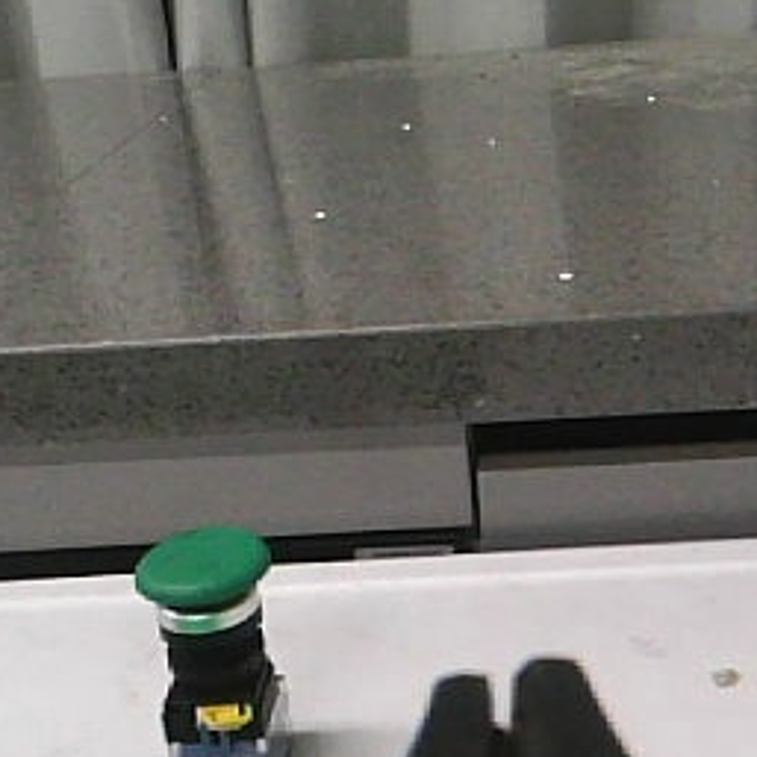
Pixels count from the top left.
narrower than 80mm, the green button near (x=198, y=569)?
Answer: yep
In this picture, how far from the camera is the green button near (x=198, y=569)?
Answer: approx. 41.1cm
